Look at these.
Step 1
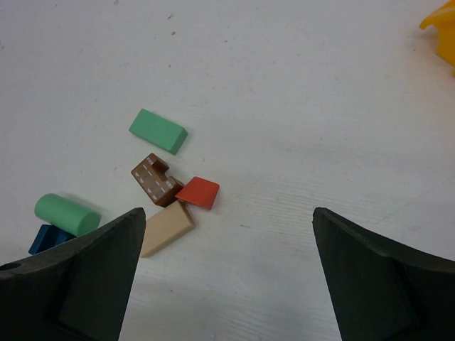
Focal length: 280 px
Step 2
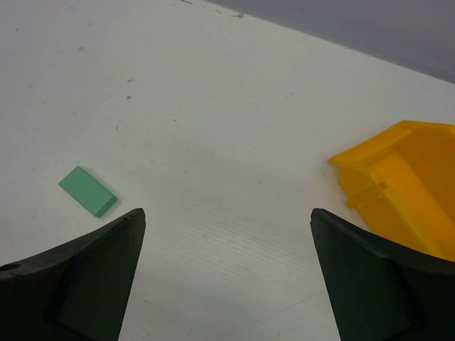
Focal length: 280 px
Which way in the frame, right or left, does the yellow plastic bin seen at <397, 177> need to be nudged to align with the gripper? left
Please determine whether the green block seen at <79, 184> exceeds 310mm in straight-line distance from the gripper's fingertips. nope
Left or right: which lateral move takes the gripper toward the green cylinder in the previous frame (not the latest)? left
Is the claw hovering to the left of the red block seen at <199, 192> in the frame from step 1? nope
